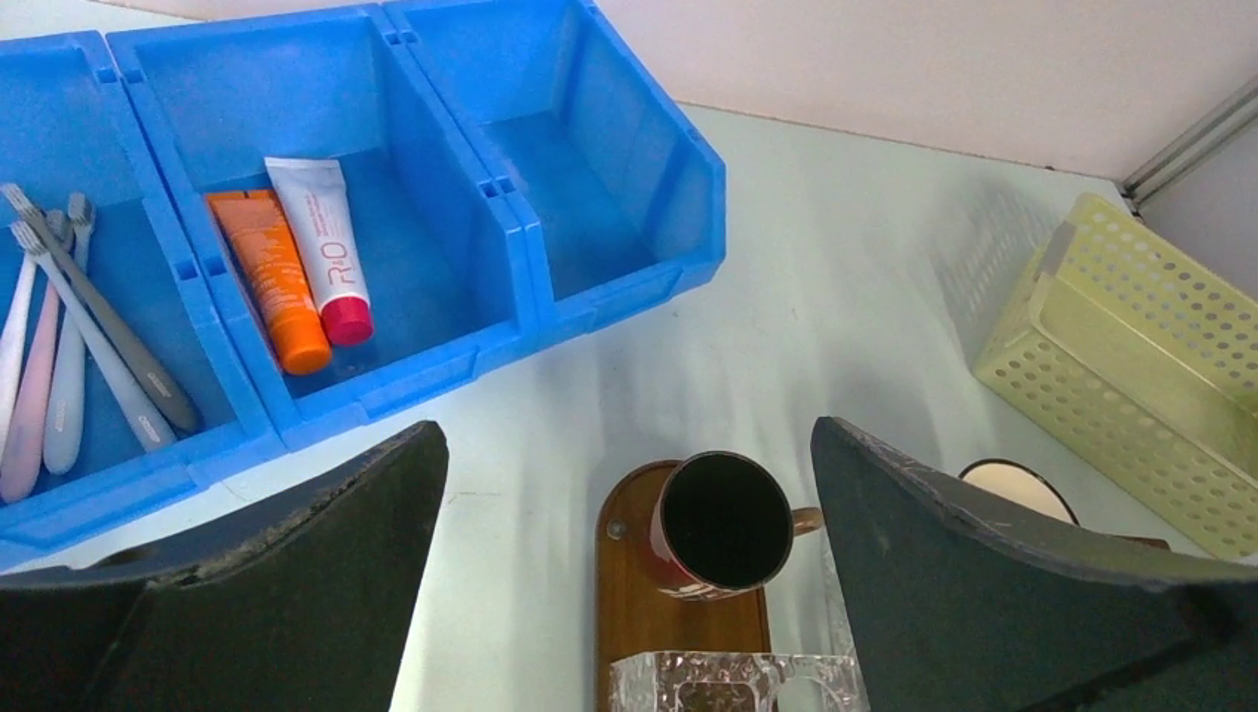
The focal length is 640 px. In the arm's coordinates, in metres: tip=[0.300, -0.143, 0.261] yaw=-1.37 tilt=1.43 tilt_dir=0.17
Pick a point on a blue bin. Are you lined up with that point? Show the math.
Blue bin: at (162, 470)
Going straight down, the gripper lands at: (517, 621)
Gap right in the image: about -0.179 m
Gap up in the image: about 0.051 m
Image right, in the arm's axes = (cos(yaw), sin(yaw)) = (cos(-1.37), sin(-1.37)) = (0.199, -0.980)
Image up, in the arm's axes = (-sin(yaw), cos(yaw)) = (0.980, 0.199)
Move = gap right * image right + gap up * image up = -0.179 * (0.199, -0.980) + 0.051 * (0.980, 0.199) = (0.014, 0.186) m
Target = tip + move = (0.300, -0.143) + (0.014, 0.186) = (0.314, 0.043) m
Distance to move = sqrt(0.014^2 + 0.186^2) = 0.187 m
Lined up (within 0.02 m)? 0.187 >= 0.02, so no
